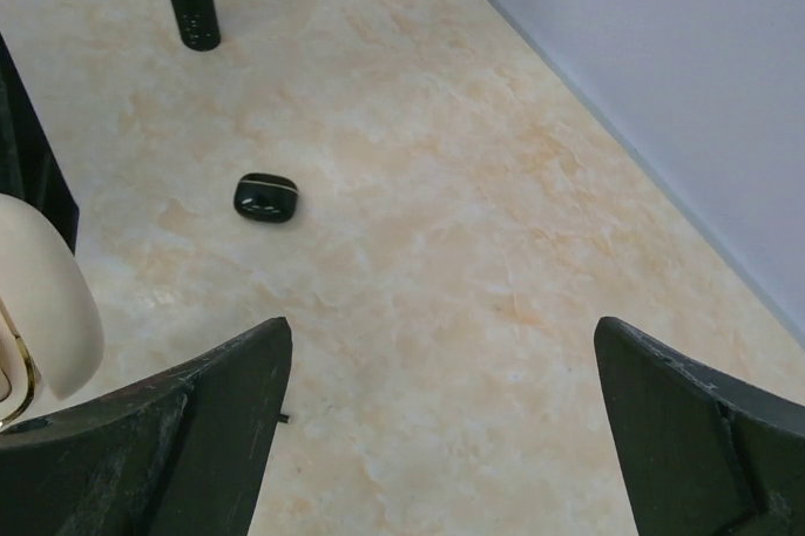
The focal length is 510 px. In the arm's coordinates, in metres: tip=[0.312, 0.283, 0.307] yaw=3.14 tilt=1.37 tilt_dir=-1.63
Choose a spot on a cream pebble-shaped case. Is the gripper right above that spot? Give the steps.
Cream pebble-shaped case: pixel (29, 319)
Going straight down, the gripper lands at: (353, 455)
Gap right in the image ≈ -0.098 m
Gap up in the image ≈ -0.011 m (measured parallel to the ground, though from here the point appears above the landing spot)
Image right, in the arm's axes = (cos(yaw), sin(yaw)) = (cos(3.14), sin(3.14)) = (-1.000, 0.002)
Image up, in the arm's axes = (-sin(yaw), cos(yaw)) = (-0.002, -1.000)
Move = gap right × image right + gap up × image up = -0.098 × (-1.000, 0.002) + (-0.011) × (-0.002, -1.000) = (0.098, 0.011) m
Target = tip + move = (0.312, 0.283) + (0.098, 0.011) = (0.410, 0.294) m
Distance to move = √(0.098² + 0.011²) = 0.099 m
Lined up (within 0.02 m)? 0.099 ≥ 0.02, so no
